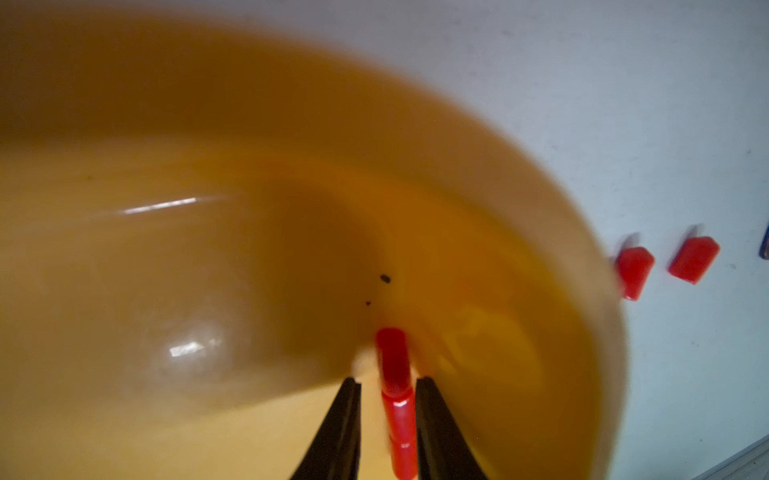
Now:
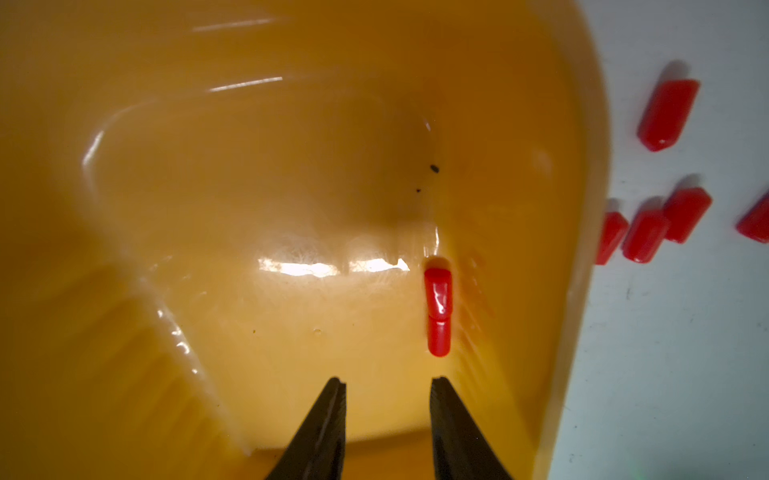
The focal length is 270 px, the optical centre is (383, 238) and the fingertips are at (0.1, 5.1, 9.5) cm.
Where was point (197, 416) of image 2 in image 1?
out of view
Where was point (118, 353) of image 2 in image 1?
out of view
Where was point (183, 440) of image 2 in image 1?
out of view
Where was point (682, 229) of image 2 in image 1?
[635, 288]
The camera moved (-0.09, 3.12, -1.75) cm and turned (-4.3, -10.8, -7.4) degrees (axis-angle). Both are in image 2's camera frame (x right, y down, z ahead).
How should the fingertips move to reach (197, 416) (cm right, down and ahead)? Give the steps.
In image 1: out of view, so can't triangulate
Estimated depth ≈ 14.6 cm
Right of the camera ≈ -10.1 cm
Down from the camera ≈ 9.1 cm
Offset = (right, down, depth) − fingertips = (-10.1, 9.1, 14.6) − (0.1, 5.1, 9.5) = (-10.2, 4.0, 5.1) cm
If I closed now, would that point be between the fingertips? no
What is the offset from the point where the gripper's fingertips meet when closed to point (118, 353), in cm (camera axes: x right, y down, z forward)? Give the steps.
In image 1: out of view, so can't triangulate
Estimated depth ≈ 11.3 cm
Right of the camera ≈ -11.1 cm
Down from the camera ≈ 4.5 cm
Offset = (right, down, depth) − fingertips = (-11.1, 4.5, 11.3) − (0.1, 5.1, 9.5) = (-11.2, -0.6, 1.8) cm
If I closed now, would that point be between the fingertips? no
